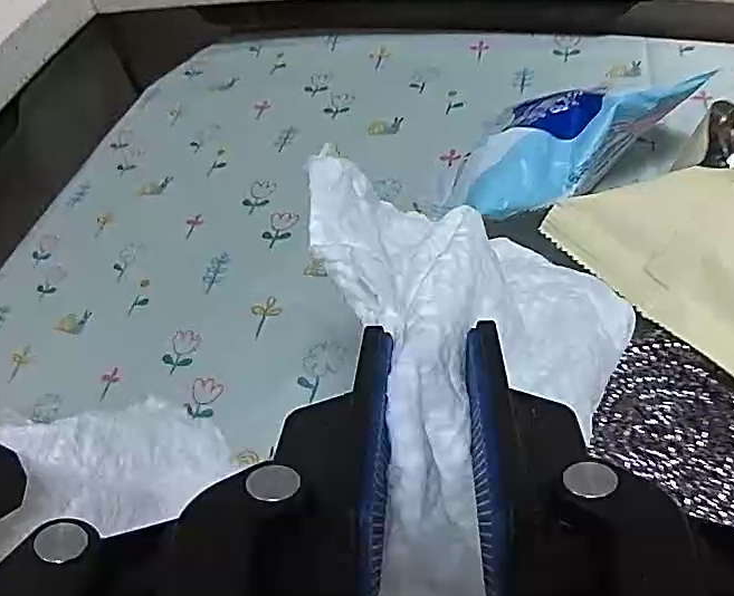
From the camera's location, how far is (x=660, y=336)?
197 millimetres

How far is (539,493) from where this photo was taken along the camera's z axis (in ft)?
0.273

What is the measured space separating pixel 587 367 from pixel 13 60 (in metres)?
0.438

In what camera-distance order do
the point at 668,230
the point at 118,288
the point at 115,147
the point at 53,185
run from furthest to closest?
the point at 53,185 → the point at 115,147 → the point at 118,288 → the point at 668,230

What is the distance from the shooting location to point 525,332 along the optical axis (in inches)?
5.65

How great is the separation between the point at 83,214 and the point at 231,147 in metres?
0.099

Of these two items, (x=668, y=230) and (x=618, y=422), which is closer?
(x=618, y=422)

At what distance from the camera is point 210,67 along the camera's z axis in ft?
1.499

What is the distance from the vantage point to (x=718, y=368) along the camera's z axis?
187mm

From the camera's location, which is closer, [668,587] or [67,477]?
[668,587]

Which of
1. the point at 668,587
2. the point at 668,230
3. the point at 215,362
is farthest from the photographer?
the point at 215,362

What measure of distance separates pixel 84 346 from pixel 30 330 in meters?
0.042

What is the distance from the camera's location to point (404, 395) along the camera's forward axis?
133 millimetres

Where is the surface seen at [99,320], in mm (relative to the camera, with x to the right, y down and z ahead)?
(-132, 15, 326)

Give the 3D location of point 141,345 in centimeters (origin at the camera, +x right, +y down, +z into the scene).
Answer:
(-10.4, 2.4, 30.8)

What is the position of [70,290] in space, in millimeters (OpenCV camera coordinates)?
(-157, 1, 345)

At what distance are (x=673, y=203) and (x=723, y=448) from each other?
85 millimetres

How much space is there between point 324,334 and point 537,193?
105 millimetres

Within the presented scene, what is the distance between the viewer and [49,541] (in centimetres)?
7.4

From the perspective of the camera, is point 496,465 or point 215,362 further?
point 215,362

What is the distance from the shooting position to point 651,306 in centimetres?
20.0

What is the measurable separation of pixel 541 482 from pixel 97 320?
0.937ft

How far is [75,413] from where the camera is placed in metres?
0.292
